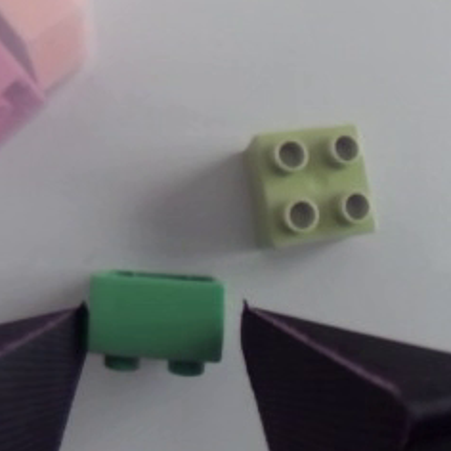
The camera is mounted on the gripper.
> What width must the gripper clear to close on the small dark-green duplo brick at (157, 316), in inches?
roughly 0.8 inches
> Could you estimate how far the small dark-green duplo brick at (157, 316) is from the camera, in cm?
Approximately 9.6 centimetres.
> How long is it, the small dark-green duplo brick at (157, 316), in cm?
Best guess, 3.1 centimetres.
